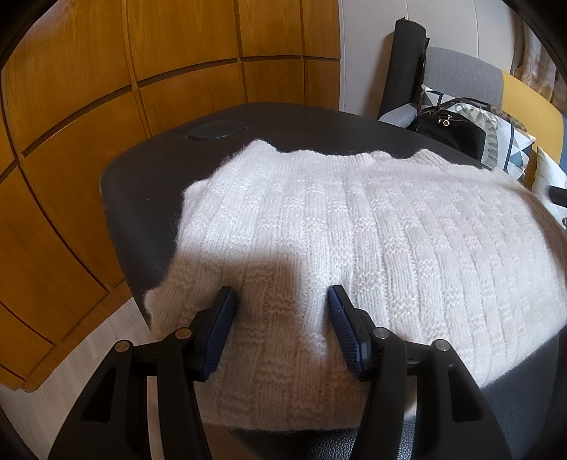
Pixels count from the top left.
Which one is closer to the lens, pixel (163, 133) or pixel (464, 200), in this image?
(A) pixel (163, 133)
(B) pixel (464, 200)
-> (B) pixel (464, 200)
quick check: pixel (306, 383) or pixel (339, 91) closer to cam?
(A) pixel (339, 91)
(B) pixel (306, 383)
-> (B) pixel (306, 383)
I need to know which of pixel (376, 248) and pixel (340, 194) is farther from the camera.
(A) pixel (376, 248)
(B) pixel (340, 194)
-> (B) pixel (340, 194)
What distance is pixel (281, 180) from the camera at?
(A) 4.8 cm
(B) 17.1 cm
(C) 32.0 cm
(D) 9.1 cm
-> (B) 17.1 cm
